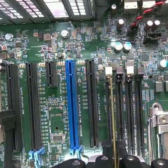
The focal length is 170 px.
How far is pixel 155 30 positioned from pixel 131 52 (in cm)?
3.6

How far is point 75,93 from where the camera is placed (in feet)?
0.589

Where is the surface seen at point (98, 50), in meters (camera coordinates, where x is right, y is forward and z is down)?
(0.016, 0.185, -0.035)

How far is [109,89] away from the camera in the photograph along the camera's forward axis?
181 millimetres

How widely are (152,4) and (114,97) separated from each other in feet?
0.329

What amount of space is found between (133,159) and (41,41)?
0.148 m

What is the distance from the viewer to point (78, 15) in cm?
17.7

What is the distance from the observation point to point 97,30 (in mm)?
185

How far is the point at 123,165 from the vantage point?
9.9cm

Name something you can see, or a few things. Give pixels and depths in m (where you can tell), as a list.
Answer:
- green motherboard [75, 45]: 0.187 m
- ram [113, 135]

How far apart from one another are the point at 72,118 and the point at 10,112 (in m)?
0.060

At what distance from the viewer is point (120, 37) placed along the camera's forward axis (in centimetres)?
18.2

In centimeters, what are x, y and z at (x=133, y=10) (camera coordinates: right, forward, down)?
(4.9, 17.0, -7.3)

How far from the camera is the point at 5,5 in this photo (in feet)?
0.512

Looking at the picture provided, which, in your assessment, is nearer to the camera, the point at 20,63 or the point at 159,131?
the point at 159,131

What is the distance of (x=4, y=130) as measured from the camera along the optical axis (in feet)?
0.548

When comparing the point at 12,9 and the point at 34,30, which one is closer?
the point at 12,9
